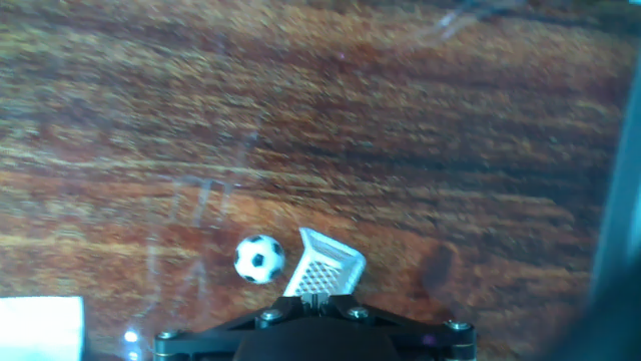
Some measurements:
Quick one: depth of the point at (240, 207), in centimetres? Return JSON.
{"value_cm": 35.5}
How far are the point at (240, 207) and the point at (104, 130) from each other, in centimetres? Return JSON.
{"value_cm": 11.4}
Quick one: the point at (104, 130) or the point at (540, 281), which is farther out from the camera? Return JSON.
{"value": "point at (540, 281)"}
